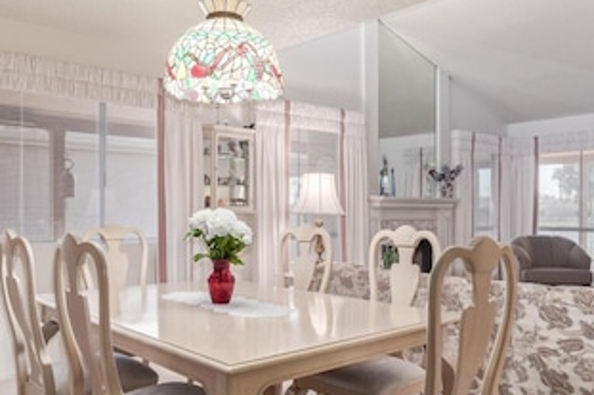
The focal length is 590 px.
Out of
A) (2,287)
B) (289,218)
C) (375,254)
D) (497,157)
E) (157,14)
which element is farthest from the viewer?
(497,157)

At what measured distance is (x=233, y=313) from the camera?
230 cm

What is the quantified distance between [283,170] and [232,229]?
2.86 metres

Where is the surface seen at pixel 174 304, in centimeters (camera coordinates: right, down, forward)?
(-52, 46, 253)

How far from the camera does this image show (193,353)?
1.66 m

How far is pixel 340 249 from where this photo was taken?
569cm

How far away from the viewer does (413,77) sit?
6.87 m

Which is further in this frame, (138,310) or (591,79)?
(591,79)

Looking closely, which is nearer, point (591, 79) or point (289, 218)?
point (289, 218)

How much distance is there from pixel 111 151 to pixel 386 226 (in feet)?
10.1

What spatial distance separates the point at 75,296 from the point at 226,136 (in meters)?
3.24

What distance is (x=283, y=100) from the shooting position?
5.23m

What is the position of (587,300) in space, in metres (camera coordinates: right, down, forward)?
(1.40, 0.50, 2.81)

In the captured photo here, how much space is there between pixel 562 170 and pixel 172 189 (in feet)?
17.7

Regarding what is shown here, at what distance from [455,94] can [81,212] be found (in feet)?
16.4

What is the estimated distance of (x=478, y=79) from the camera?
7230 millimetres

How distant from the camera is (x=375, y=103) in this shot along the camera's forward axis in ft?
20.3

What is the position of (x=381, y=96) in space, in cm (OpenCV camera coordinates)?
(90, -107, 628)

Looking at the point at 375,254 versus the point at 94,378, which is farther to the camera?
the point at 375,254

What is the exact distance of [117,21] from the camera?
4039mm

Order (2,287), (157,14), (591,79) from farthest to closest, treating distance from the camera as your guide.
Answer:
1. (591,79)
2. (157,14)
3. (2,287)

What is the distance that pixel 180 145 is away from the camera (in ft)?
15.1

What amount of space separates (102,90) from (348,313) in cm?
283
